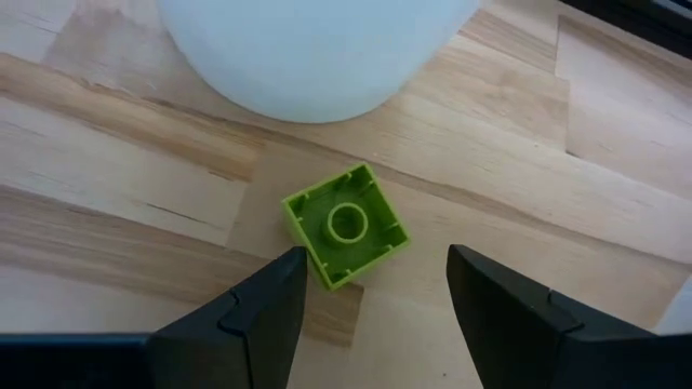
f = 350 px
Would the gripper have to move left or right to meet the small green block? Answer: Pretty sure it's left.
Would the gripper have to move left or right to meet the white plastic cup? Answer: Pretty sure it's left.
Vertical offset of the white plastic cup w.r.t. gripper axis, tool frame. Answer: About 58 mm up.
Measured only along the gripper's pointing direction, how far away from the fingertips is the small green block? Answer: The small green block: 18 mm.
